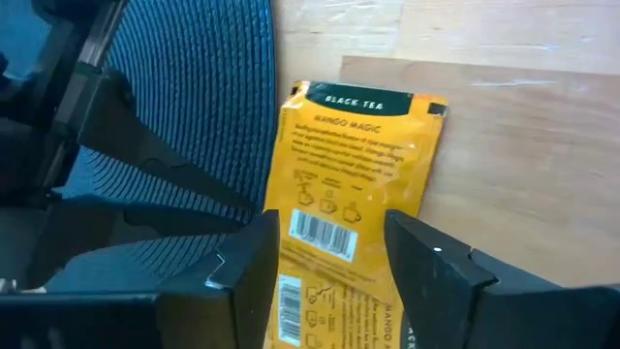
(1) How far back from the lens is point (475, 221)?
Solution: The depth is 103 millimetres.
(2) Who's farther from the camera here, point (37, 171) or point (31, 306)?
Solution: Point (37, 171), by depth.
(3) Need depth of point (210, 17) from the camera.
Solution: Somewhere near 159 millimetres.
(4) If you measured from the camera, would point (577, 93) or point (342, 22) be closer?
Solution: Point (577, 93) is closer to the camera.
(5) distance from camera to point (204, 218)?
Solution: 138 millimetres.
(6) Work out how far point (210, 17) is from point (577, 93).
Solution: I get 155 millimetres.
